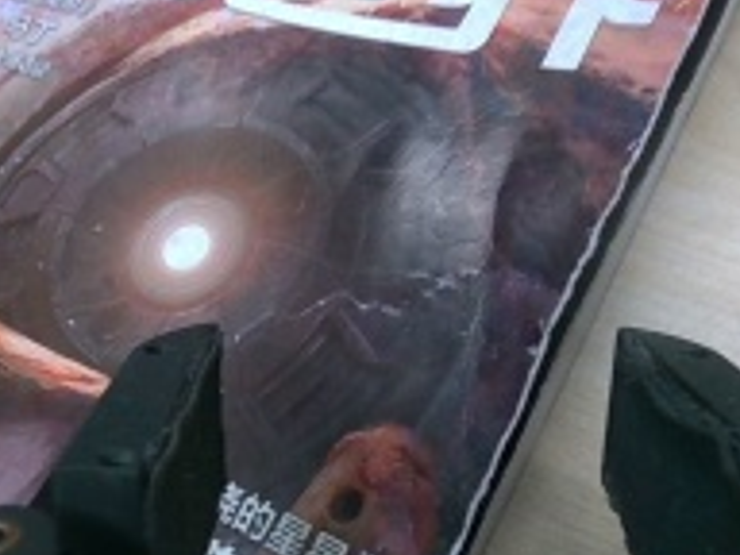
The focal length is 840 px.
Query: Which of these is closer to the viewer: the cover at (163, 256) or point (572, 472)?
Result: Point (572, 472)
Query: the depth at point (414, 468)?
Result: 11.6 cm
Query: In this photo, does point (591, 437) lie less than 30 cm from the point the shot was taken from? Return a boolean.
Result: True
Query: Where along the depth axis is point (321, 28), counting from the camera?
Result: 16.0 cm
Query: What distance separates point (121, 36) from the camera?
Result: 17.1 cm
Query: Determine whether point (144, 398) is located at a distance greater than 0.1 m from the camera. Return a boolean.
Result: False
